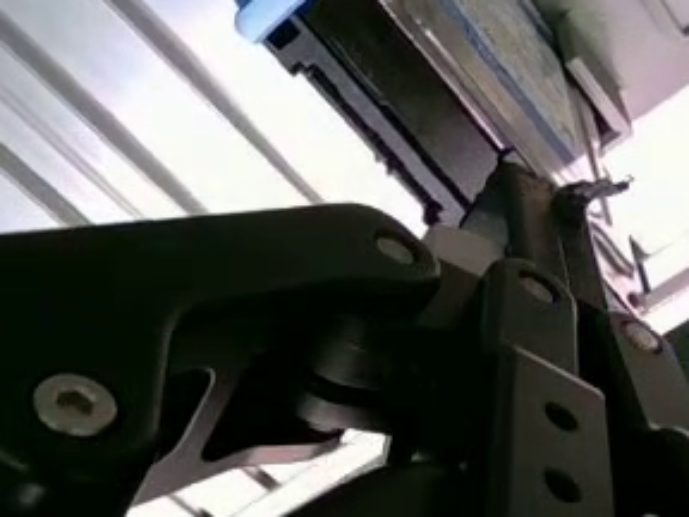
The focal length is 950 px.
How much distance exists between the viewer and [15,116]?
14.02 inches

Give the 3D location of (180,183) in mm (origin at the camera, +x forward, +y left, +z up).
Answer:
(364, 60, 28)

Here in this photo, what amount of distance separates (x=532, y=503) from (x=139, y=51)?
0.289m

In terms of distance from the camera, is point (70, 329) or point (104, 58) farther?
point (104, 58)

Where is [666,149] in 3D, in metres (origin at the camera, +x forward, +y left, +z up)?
(0.337, -0.118, 0.040)

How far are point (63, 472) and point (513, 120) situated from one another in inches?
5.21

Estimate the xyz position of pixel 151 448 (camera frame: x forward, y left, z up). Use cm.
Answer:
(7.7, 1.5, -1.5)

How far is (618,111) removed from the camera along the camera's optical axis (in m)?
0.289

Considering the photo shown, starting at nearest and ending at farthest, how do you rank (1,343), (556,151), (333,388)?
(1,343)
(333,388)
(556,151)

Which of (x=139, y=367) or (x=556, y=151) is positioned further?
(x=556, y=151)

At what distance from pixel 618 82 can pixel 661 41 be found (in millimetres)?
20

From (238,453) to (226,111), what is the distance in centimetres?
25.3

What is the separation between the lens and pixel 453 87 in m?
0.173

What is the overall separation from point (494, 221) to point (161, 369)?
0.077 m

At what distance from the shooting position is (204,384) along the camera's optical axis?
100mm

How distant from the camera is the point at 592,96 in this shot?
0.933ft

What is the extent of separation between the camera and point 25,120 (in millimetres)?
356

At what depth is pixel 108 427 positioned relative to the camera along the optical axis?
76 millimetres

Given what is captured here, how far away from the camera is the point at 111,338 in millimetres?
84

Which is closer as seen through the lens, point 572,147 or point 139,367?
point 139,367

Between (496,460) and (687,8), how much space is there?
0.830 feet

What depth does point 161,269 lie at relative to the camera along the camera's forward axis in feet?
0.312

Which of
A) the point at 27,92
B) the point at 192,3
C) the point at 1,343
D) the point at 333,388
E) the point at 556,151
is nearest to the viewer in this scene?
the point at 1,343
